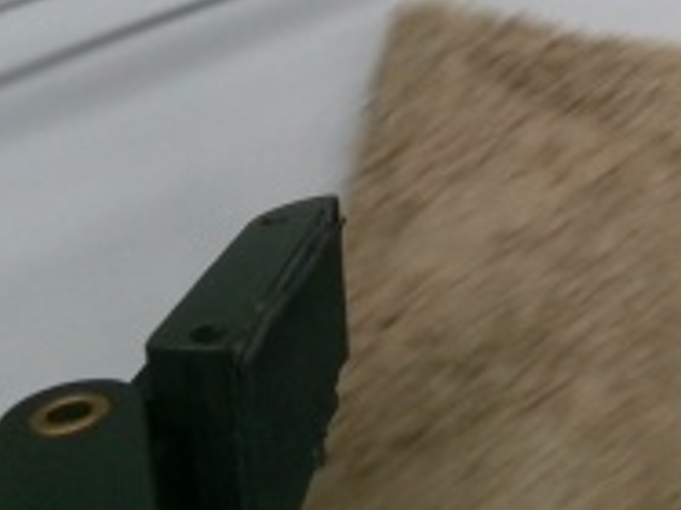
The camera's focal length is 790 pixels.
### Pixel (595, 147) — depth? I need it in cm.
17cm

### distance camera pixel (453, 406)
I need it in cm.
15cm

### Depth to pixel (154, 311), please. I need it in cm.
16cm

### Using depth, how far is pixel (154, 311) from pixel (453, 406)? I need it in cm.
6cm

